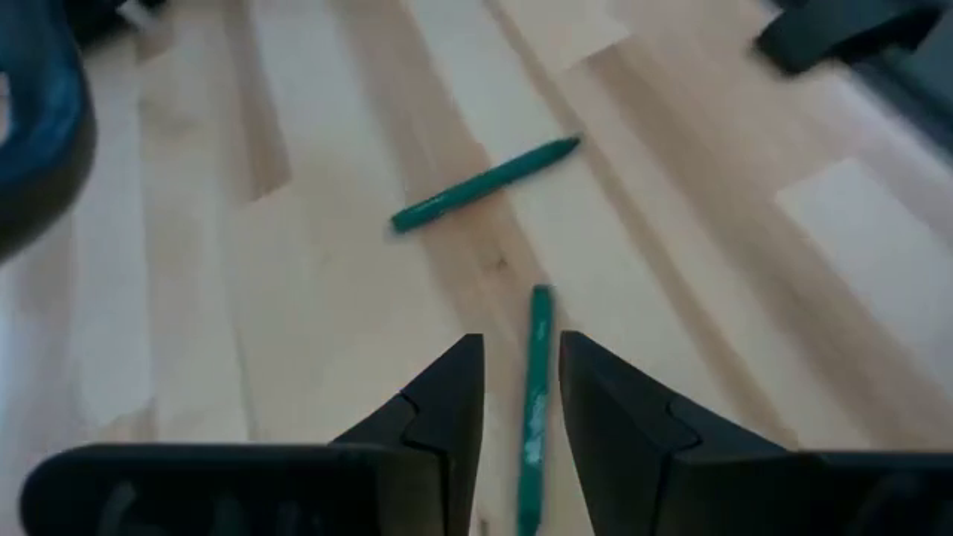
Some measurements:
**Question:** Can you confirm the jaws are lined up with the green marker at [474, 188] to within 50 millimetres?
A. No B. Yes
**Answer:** B

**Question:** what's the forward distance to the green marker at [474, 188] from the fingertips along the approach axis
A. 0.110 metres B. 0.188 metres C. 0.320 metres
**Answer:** A

